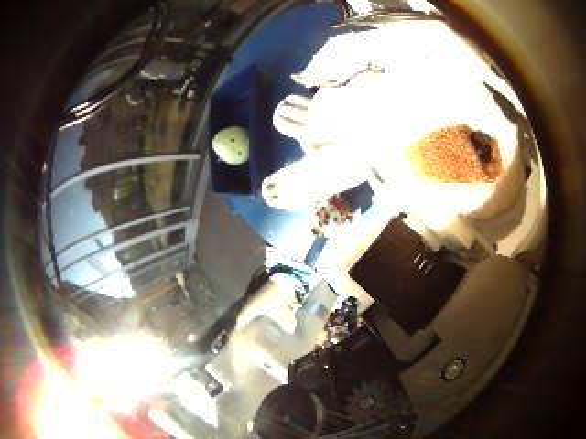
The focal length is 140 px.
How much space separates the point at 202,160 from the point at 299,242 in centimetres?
189.5

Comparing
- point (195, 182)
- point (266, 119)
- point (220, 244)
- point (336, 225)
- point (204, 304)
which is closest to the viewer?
point (336, 225)

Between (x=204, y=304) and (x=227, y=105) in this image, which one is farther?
(x=204, y=304)

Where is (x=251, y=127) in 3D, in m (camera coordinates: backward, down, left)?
(-0.297, -0.217, 0.099)

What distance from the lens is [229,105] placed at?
428 mm

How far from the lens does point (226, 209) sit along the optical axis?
1903 mm

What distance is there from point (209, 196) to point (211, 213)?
0.29 meters

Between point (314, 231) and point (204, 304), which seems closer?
point (314, 231)

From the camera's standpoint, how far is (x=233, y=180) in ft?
1.70

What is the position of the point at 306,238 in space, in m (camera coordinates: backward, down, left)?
(-0.421, 0.069, -0.043)

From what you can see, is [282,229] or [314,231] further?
[282,229]

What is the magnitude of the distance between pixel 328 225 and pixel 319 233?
0.04m

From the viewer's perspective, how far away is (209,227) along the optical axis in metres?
2.38

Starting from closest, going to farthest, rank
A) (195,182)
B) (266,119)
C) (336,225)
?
(336,225), (266,119), (195,182)

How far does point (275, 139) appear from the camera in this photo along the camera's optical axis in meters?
0.38

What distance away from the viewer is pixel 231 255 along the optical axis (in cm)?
218.5

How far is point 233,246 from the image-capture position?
2.07 meters

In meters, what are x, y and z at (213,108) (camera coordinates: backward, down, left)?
(-0.378, -0.387, 0.285)

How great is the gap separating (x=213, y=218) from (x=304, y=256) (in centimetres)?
223.5

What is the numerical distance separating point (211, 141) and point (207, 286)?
4.65 meters

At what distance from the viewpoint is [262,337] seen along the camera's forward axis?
0.835 feet

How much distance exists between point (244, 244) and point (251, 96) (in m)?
1.85

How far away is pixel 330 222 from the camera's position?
0.942 feet
